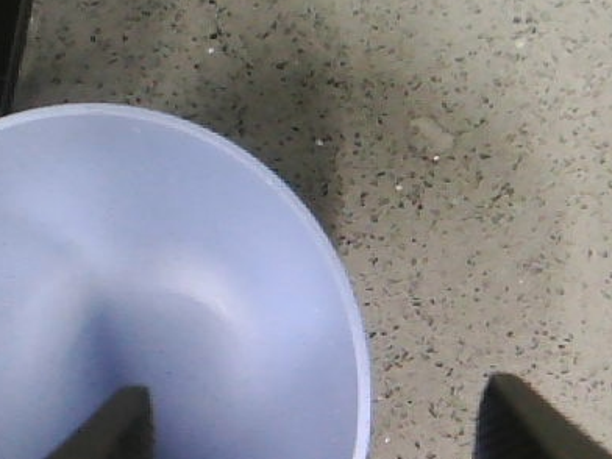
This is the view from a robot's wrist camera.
If I drew a straight line from the surface at (323, 153) to the surface at (103, 199), how long would it be?
Answer:
3.1 inches
Given the surface at (302, 381) and the surface at (323, 153), return the one farther from the camera.
Answer:
The surface at (323, 153)
How far away from the viewer does the surface at (103, 199) sit?
Answer:
9.3 inches
Is the surface at (320, 344) further away from the camera than the surface at (553, 145)?
Answer:
No
